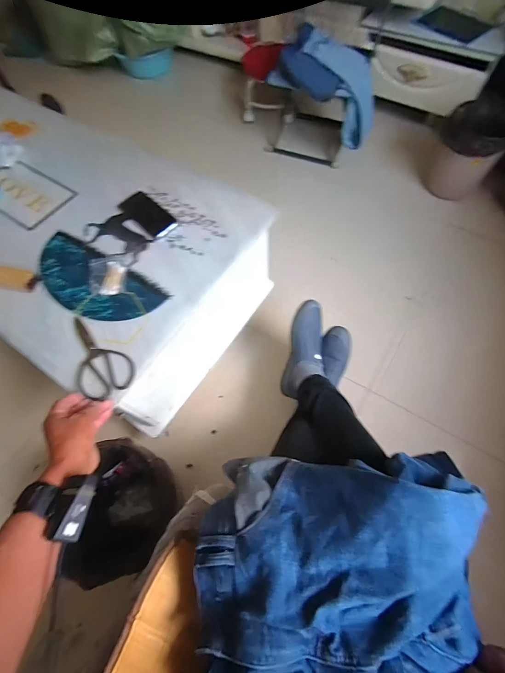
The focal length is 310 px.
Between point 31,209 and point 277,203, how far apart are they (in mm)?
1072

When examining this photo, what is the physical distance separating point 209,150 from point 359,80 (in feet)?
2.277

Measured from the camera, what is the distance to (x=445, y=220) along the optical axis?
4.591 ft

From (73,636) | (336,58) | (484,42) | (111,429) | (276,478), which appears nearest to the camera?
(276,478)

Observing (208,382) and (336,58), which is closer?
(208,382)

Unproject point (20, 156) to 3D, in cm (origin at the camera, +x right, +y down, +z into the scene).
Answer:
(-66.9, -51.9, 88.5)

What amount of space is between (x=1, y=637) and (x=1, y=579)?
0.048m

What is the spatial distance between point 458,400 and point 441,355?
0.174 m

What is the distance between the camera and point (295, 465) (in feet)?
1.395

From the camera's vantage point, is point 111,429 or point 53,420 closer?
point 53,420

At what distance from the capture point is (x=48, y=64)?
5.753 ft

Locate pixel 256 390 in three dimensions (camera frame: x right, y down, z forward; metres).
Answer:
(0.012, 0.167, 0.957)

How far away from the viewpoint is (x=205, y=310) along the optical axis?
801 mm

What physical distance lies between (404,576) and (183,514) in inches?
13.53

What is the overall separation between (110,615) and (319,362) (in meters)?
0.649

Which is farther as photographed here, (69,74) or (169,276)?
(69,74)

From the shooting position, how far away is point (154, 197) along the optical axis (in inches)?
31.34

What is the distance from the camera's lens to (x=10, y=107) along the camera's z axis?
106.1cm

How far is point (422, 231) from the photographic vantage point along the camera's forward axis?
1427 mm

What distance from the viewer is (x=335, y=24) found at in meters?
1.380

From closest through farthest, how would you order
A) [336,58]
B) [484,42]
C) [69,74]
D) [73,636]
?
[73,636]
[336,58]
[484,42]
[69,74]

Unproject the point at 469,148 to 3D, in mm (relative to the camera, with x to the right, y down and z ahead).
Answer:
(859, -743, 1214)

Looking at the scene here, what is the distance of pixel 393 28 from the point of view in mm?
1315
